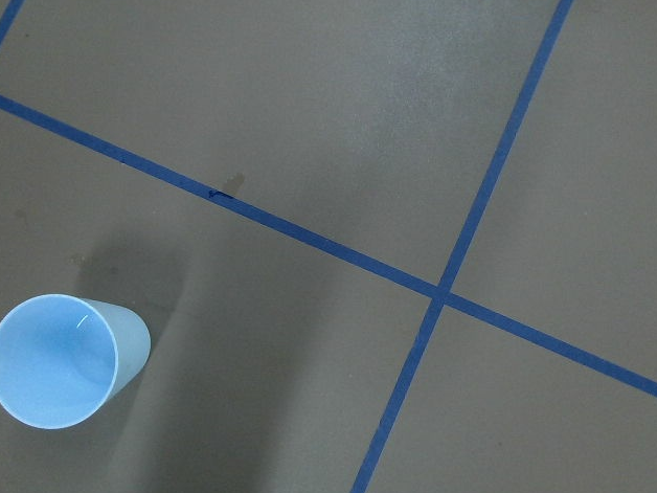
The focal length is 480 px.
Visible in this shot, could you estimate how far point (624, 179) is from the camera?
37.8cm

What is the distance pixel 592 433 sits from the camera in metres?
0.36

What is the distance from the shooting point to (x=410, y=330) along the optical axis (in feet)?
1.20

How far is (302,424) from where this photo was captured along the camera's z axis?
0.36 m

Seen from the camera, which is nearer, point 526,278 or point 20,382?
point 20,382

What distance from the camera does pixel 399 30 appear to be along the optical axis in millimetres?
384

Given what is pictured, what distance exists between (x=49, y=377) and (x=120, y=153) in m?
0.17

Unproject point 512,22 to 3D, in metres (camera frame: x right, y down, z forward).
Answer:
(0.147, -0.179, 0.386)

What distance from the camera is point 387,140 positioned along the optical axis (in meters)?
0.38

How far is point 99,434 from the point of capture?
35.7 cm

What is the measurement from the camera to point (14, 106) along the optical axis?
0.37 meters

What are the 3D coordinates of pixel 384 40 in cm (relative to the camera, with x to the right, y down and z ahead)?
(4.4, -16.4, 38.3)

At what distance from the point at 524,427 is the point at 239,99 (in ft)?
1.09

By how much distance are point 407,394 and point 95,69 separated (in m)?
0.35

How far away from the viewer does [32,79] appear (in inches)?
14.81

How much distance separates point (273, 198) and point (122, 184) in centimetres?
11.6

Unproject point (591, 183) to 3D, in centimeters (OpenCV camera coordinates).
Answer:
(20.6, -4.9, 37.8)

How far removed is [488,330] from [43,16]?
42.6 centimetres

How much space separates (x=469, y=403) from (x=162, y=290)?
24.7cm

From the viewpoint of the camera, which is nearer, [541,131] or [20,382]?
[20,382]

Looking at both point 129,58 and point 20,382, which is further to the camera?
point 129,58
